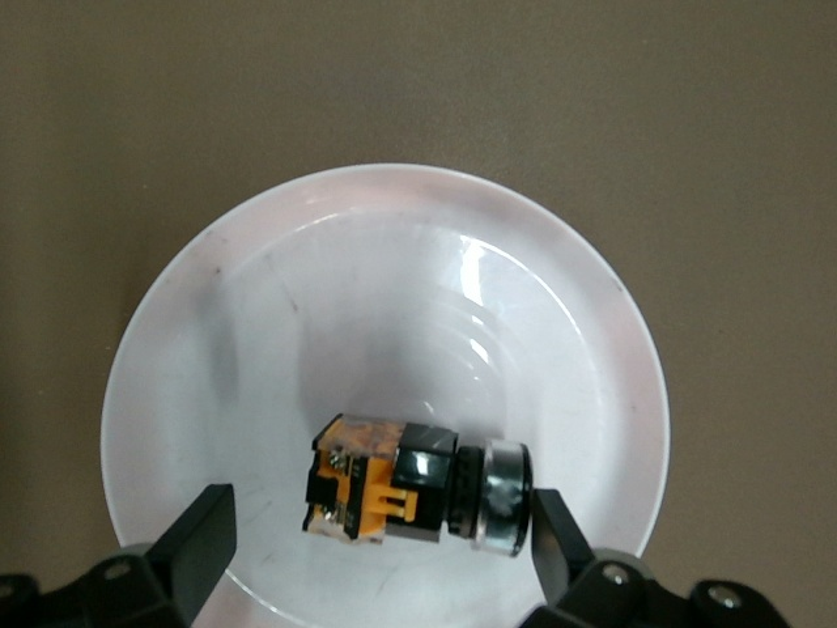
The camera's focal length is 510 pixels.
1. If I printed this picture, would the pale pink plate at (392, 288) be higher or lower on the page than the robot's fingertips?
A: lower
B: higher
B
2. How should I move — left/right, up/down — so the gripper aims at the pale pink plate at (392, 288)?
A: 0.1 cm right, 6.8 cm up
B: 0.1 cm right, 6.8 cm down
A
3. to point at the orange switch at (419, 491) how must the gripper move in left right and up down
1.0 cm right, 1.3 cm up
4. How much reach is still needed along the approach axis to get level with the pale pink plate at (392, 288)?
1.9 cm
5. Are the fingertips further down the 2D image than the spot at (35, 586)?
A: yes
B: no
B
